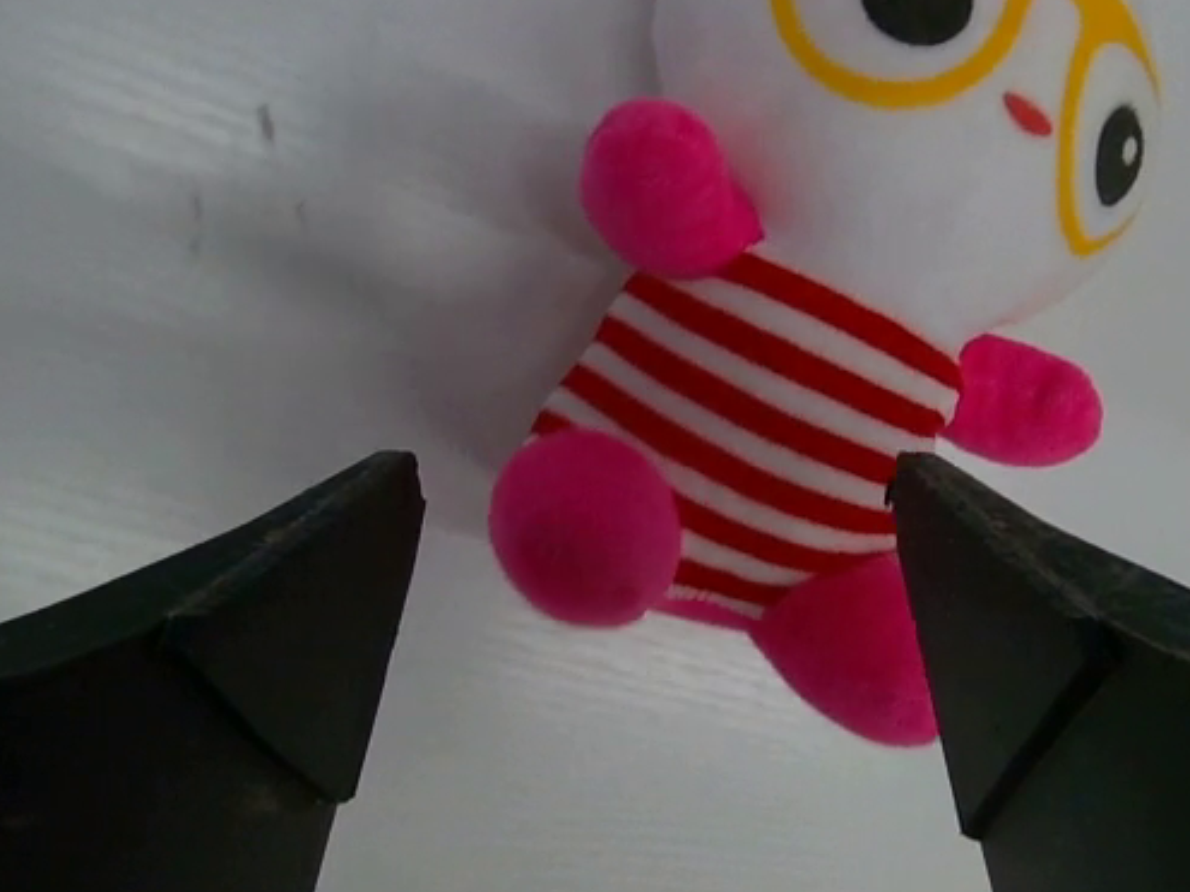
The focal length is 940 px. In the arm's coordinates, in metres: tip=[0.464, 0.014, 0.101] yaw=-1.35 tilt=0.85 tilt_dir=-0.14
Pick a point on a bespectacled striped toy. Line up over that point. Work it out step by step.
Bespectacled striped toy: pixel (842, 234)
Spot straight below the gripper: (601, 434)
Gap right in the image ≈ 0.043 m
Gap up in the image ≈ 0.037 m
Image right, in the arm's axes = (cos(yaw), sin(yaw)) = (cos(-1.35), sin(-1.35)) = (0.219, -0.976)
Image up, in the arm's axes = (-sin(yaw), cos(yaw)) = (0.976, 0.219)
Move = gap right × image right + gap up × image up = 0.043 × (0.219, -0.976) + 0.037 × (0.976, 0.219) = (0.046, -0.034) m
New position = tip + move = (0.464, 0.014) + (0.046, -0.034) = (0.510, -0.020) m
Distance to move = √(0.046² + (-0.034)²) = 0.057 m
Lined up before the move (within 0.02 m)? 0.057 ≥ 0.02, so no
